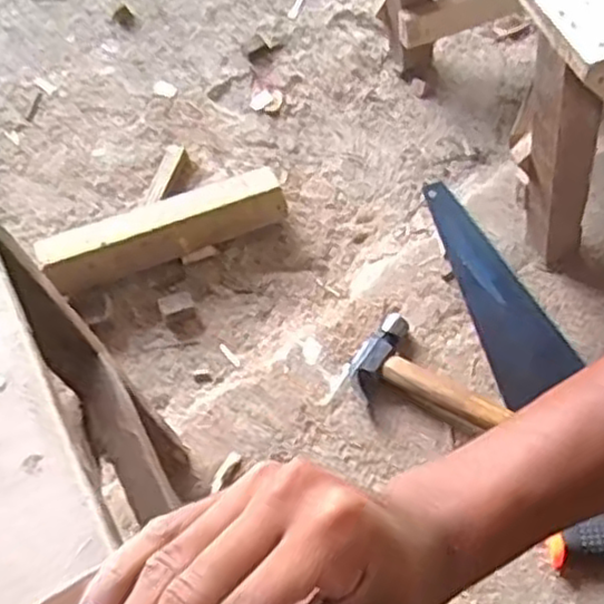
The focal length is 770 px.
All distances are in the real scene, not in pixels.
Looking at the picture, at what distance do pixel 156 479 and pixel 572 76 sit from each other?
0.388 metres

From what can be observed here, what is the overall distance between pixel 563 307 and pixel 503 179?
0.544 ft

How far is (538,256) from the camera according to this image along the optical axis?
729 mm

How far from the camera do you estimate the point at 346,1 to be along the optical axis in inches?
39.01

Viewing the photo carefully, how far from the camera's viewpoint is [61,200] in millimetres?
883

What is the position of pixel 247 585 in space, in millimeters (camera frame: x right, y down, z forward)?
(-15, 86, 239)

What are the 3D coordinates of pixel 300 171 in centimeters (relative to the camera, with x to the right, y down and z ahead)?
(0.4, -14.5, 87.2)

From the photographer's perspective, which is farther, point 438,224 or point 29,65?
point 29,65

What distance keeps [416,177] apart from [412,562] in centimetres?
61.9

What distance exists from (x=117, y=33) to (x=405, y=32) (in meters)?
0.379

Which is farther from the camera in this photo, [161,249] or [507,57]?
[507,57]

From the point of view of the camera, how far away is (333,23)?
0.974 metres

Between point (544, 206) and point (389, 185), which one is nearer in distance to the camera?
point (544, 206)

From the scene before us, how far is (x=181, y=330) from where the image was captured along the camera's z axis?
2.555ft

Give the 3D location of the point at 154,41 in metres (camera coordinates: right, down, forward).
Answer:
(-0.172, -0.320, 1.007)

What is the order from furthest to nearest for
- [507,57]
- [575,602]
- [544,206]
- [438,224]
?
[507,57] → [438,224] → [544,206] → [575,602]

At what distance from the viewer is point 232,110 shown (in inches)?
36.54

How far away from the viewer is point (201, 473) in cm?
68.9

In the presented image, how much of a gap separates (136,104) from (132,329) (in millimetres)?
308

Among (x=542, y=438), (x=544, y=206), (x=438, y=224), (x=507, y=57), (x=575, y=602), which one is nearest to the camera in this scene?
(x=542, y=438)

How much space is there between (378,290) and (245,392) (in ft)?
0.520

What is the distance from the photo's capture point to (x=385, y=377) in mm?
680

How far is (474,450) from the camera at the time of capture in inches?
12.83
